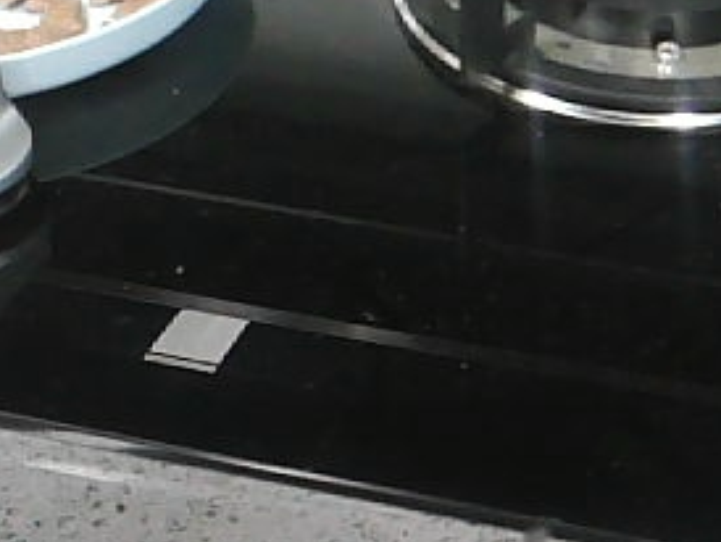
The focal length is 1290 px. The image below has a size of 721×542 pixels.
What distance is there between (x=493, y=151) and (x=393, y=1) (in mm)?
89

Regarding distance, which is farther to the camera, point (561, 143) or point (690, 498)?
point (561, 143)

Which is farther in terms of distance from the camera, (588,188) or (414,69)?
(414,69)

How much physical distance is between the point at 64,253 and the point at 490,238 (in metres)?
0.114

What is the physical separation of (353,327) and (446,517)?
0.199 ft

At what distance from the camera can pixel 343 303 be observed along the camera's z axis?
339 millimetres

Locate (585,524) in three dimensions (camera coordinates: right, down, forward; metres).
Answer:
(0.050, 0.056, 0.283)

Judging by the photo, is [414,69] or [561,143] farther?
[414,69]

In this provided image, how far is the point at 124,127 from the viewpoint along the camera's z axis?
398 mm

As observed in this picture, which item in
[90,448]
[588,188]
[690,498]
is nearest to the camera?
[690,498]

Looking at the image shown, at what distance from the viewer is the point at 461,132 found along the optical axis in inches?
15.43

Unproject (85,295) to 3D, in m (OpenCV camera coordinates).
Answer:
(-0.070, 0.007, 0.344)

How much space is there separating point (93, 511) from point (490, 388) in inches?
3.80

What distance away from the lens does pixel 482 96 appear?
405mm

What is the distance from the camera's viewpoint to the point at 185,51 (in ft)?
1.404

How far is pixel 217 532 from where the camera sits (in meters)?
0.294

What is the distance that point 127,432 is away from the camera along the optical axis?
0.310 metres

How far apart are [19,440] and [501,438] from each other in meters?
0.114

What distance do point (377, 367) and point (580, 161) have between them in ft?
0.331

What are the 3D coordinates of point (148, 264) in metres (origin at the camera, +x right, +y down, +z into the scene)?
(-0.056, -0.002, 0.353)

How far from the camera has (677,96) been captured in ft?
1.255

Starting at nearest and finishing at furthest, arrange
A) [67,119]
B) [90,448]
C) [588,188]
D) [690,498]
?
[690,498], [90,448], [588,188], [67,119]

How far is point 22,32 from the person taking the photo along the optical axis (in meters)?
0.423
